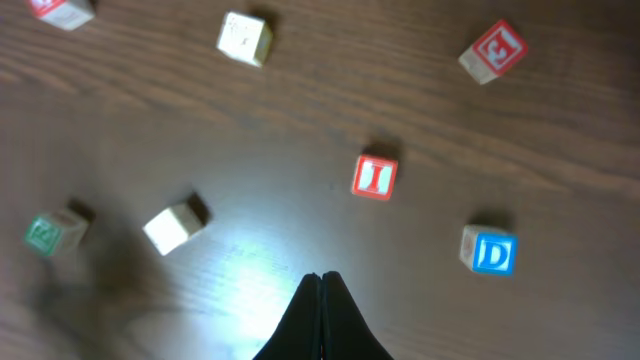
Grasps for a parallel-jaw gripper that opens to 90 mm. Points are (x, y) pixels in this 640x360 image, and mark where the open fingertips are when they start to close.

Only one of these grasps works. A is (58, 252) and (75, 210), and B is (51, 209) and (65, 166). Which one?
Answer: A

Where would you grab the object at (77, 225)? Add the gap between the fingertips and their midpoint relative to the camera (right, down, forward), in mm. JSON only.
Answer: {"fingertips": [[57, 261], [69, 198]], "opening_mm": 65, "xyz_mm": [-246, 50, 311]}

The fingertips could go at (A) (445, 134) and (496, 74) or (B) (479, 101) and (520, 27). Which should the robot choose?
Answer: B

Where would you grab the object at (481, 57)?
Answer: [[438, 60], [533, 57]]

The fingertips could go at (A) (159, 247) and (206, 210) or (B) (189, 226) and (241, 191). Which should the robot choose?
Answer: A

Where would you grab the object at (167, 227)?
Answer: [[145, 239], [217, 211]]

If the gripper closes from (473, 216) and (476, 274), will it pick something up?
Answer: Yes

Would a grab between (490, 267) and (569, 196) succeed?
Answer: No

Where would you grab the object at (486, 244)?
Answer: [[465, 200], [498, 290]]

